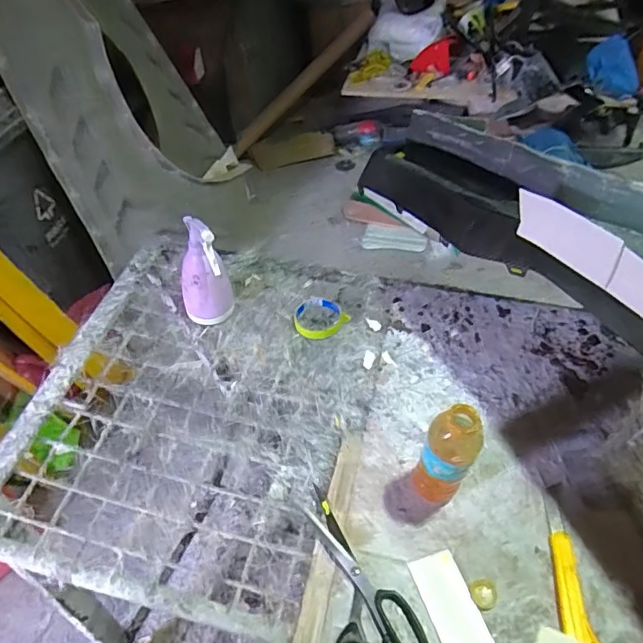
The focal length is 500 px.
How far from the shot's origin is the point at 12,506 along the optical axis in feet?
2.24

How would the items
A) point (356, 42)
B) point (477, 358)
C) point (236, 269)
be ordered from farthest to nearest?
1. point (356, 42)
2. point (236, 269)
3. point (477, 358)

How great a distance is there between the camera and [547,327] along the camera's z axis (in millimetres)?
847

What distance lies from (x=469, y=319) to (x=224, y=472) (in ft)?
1.53

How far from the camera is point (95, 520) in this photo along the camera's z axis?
2.216ft

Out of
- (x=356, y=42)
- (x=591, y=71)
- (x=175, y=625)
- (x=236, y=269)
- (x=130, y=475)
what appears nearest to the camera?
(x=130, y=475)

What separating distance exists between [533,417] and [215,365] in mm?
503

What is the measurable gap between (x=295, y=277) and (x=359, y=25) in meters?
2.01

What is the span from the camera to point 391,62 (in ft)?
7.46

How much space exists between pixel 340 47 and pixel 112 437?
2.31 metres

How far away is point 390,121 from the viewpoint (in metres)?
2.43

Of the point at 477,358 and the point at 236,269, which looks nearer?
the point at 477,358

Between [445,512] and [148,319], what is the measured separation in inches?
22.80

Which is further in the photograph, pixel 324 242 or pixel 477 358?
pixel 324 242

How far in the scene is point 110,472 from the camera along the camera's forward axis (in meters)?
0.72

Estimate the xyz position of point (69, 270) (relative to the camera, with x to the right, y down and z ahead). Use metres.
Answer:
(-0.824, -0.167, 1.651)

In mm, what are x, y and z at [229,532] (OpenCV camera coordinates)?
(-121, 280, 668)

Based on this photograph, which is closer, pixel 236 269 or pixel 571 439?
pixel 571 439

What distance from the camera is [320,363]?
82.9 cm

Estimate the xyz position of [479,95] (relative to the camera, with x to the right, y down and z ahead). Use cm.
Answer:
(64.6, -92.3, 205.7)

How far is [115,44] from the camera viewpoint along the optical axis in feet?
5.38

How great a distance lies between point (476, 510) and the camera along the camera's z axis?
66.7 cm

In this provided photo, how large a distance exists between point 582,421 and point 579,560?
19.6cm
